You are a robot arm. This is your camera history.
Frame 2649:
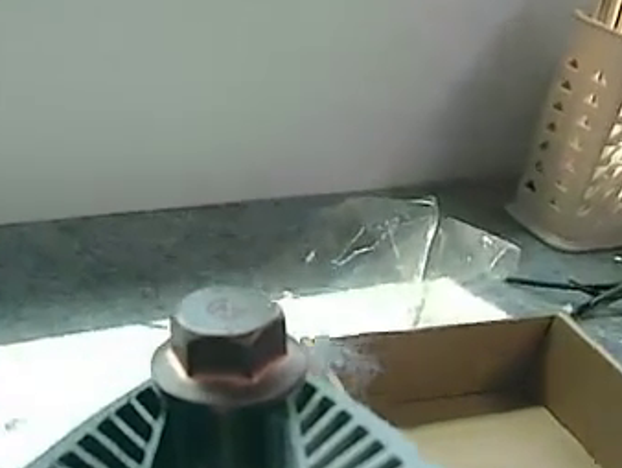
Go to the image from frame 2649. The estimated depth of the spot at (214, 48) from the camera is 51.8 centimeters.
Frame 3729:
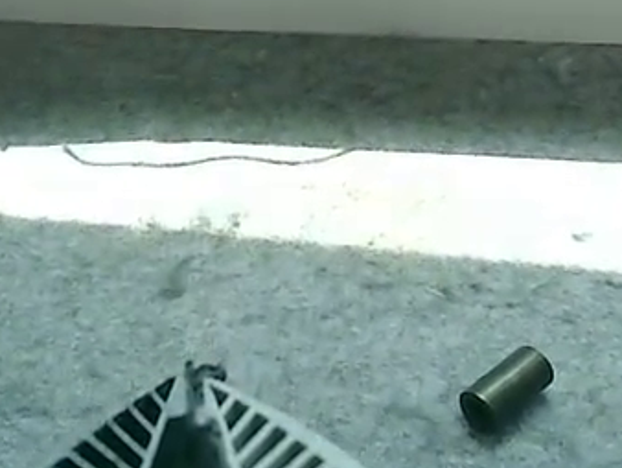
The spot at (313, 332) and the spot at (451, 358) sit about 5.6 centimeters from each other.
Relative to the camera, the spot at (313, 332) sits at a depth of 34.6 centimeters.
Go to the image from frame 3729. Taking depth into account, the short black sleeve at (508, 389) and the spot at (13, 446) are 18.5 centimeters apart.
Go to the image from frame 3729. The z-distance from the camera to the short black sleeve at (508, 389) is 31.2 centimeters.
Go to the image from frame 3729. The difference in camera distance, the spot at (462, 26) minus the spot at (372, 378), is 19.1 centimeters.
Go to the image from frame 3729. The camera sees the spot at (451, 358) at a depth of 33.9 centimeters.
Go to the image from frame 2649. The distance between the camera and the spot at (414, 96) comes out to 62.5 centimeters.
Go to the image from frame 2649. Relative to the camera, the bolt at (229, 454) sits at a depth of 11.3 centimeters.
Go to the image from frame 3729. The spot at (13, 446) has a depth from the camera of 30.1 centimeters.
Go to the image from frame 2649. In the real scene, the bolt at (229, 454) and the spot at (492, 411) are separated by 33.7 centimeters, point to point.
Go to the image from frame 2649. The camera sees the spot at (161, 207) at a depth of 55.3 centimeters.
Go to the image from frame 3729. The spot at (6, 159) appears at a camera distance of 42.5 centimeters.
